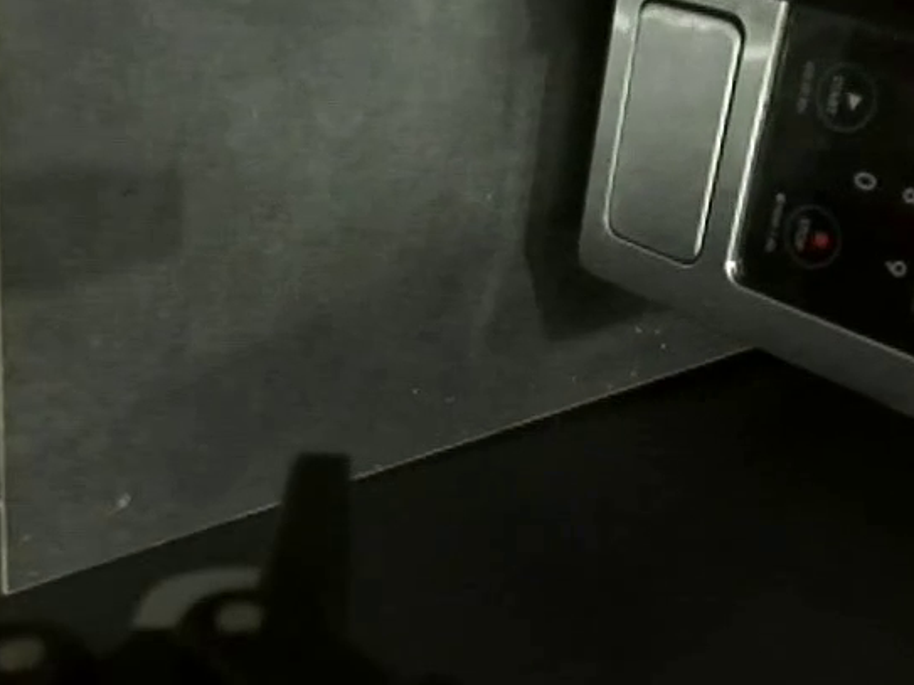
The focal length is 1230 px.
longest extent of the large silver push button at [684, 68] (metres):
0.065
